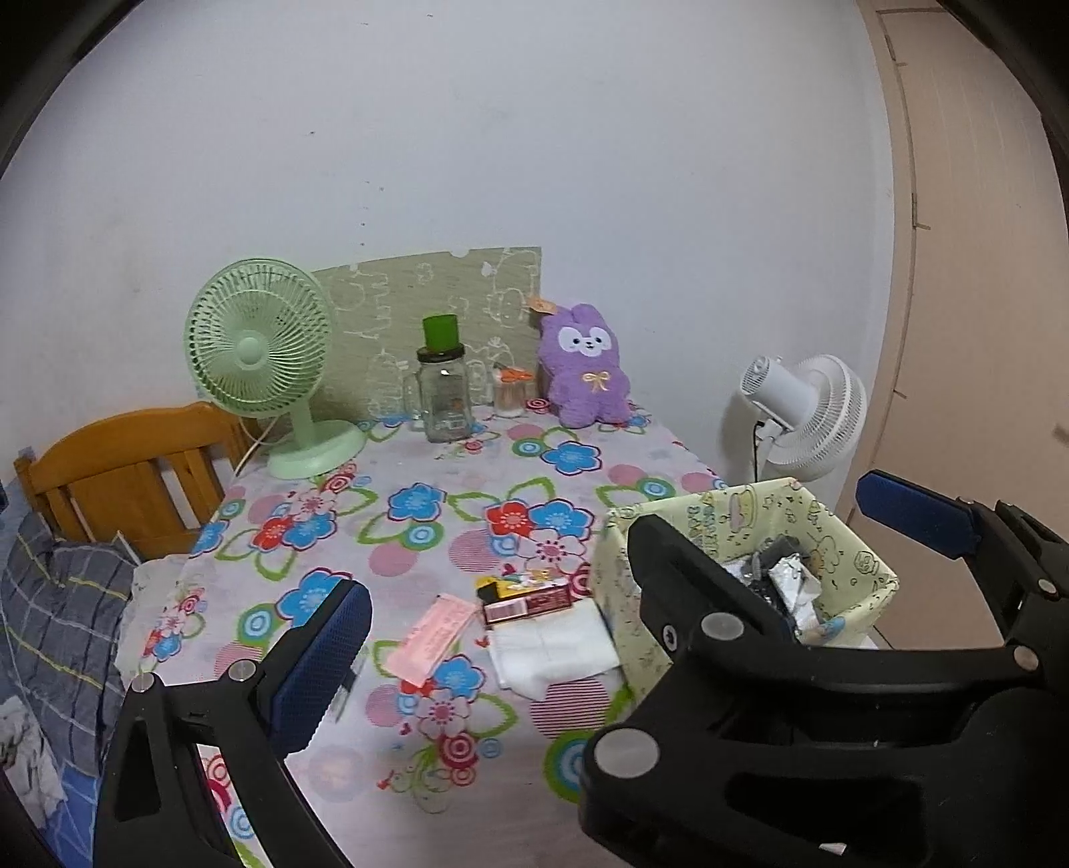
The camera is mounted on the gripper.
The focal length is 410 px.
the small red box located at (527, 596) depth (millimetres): 305
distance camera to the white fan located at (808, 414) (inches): 28
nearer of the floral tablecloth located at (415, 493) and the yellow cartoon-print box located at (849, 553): yellow cartoon-print box
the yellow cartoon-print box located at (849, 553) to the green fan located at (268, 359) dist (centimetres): 63
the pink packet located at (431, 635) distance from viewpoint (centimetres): 30
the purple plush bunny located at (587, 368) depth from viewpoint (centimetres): 63
